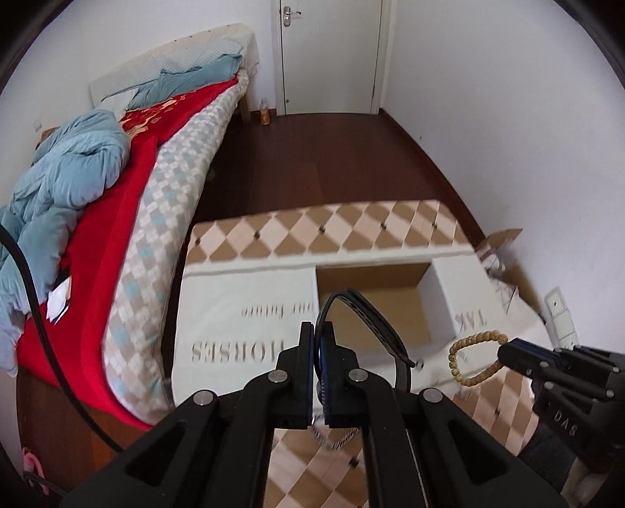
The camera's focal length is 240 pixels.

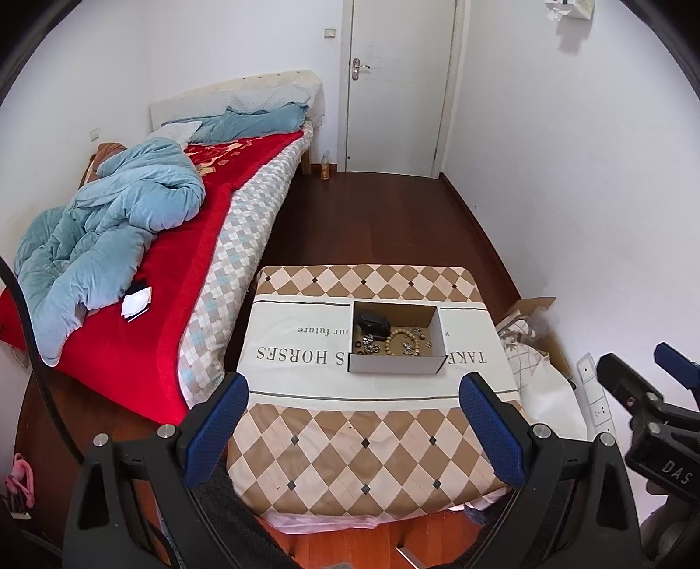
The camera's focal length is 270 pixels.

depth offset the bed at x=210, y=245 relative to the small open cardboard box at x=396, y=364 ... 7.8 inches
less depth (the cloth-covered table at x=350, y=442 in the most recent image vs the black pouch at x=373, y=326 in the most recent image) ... the cloth-covered table
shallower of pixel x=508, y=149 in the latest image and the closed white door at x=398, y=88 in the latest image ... pixel x=508, y=149 in the latest image
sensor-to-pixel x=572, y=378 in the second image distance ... 29.1 inches
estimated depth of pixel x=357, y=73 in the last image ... 61.0 inches
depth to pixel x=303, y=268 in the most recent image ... 27.1 inches
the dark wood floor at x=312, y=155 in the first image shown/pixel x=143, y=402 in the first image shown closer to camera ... pixel x=143, y=402 in the first image shown
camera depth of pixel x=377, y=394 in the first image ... 2.7 inches
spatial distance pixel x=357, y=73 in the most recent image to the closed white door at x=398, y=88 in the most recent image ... 13.7 inches
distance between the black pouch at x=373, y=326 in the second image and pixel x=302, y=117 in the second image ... 70.0 inches
